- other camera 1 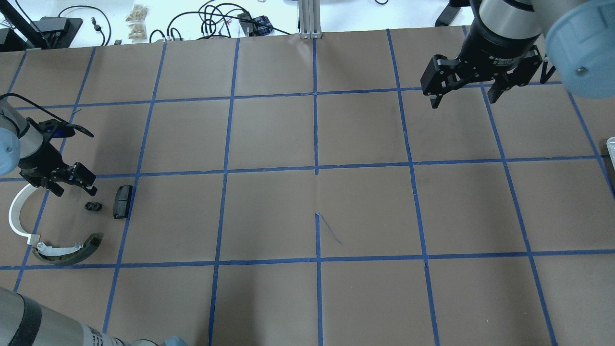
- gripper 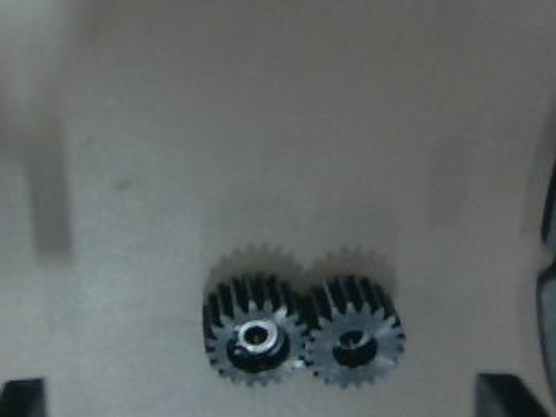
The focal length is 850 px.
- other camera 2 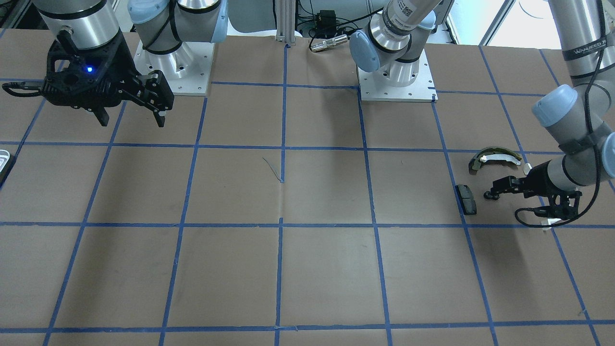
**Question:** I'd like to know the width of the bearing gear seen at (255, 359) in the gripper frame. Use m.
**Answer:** 0.021 m

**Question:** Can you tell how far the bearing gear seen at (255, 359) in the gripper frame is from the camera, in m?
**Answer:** 0.178 m

